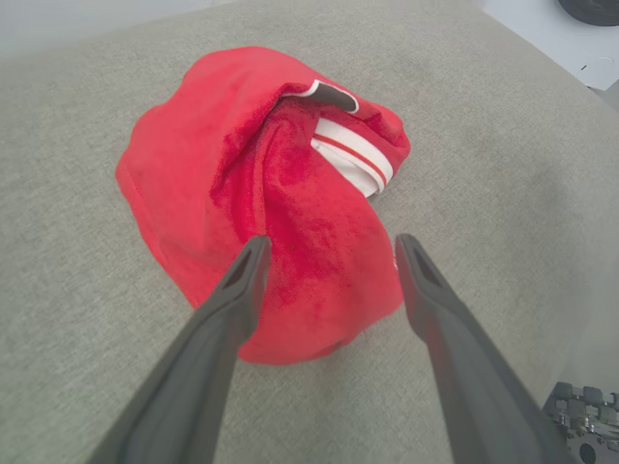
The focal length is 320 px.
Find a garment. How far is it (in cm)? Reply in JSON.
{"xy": [259, 156], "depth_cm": 14.9}
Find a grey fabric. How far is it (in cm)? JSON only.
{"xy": [61, 313], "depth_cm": 16.6}
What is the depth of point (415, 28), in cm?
39.9
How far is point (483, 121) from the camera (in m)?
0.33
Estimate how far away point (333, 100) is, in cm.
16.9
